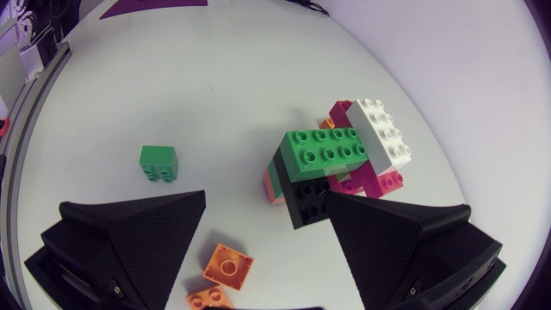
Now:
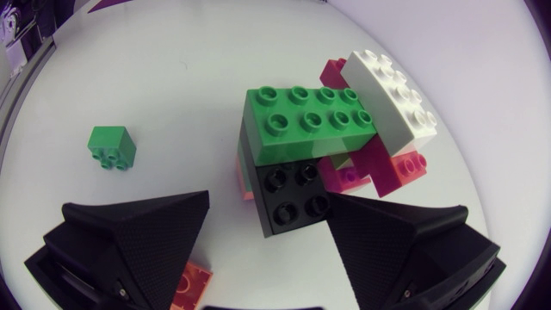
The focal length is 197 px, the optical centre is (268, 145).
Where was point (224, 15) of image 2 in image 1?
[237, 35]
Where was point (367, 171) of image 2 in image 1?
[361, 184]
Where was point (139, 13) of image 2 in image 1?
[154, 27]
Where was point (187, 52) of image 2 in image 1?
[210, 75]
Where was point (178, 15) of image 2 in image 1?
[194, 33]
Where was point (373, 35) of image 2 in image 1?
[371, 50]
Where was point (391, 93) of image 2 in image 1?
[380, 134]
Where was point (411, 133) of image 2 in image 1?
[390, 162]
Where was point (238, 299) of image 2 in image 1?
[268, 279]
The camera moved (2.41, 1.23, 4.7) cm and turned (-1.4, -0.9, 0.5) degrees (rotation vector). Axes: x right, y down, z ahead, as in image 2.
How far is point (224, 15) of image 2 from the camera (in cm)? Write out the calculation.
Same point in image 1: (237, 35)
Lens distortion: too large to triangulate
Estimated depth ≈ 32.0 cm
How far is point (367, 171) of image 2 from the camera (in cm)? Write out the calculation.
Same point in image 1: (361, 184)
Lens distortion: too large to triangulate
Estimated depth ≈ 9.7 cm
